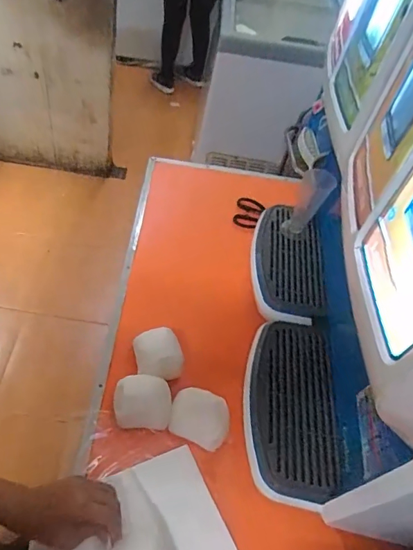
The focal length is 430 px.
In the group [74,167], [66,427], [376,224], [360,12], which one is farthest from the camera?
[74,167]

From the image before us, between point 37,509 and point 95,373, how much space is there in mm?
1081

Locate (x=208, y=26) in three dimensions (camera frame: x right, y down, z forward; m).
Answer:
(0.003, -1.475, 2.577)

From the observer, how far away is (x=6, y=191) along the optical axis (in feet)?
6.545

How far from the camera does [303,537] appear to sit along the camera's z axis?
0.590m

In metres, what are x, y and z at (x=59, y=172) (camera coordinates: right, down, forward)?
(-0.772, -0.539, 2.156)

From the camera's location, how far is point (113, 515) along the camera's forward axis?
50.5cm

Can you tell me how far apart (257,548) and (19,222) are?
1800 millimetres

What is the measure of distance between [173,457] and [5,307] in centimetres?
131.9

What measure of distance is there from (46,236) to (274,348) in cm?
157.8

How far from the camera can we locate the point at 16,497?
458 mm

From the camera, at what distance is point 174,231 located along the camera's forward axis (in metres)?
1.026

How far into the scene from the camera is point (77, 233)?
1.973 meters

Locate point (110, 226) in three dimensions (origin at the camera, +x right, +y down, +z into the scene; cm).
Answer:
(-44.8, -22.4, 194.5)

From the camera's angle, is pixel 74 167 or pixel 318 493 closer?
pixel 318 493

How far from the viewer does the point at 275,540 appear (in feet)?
1.943

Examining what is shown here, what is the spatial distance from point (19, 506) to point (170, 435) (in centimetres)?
22.9

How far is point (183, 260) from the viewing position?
0.978 m

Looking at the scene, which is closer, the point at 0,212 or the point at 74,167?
the point at 0,212

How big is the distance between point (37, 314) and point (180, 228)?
36.68 inches

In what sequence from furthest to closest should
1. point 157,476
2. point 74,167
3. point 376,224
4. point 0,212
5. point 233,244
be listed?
1. point 74,167
2. point 0,212
3. point 233,244
4. point 157,476
5. point 376,224

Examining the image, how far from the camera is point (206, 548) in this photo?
56.3 cm

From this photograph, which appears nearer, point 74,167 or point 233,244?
point 233,244
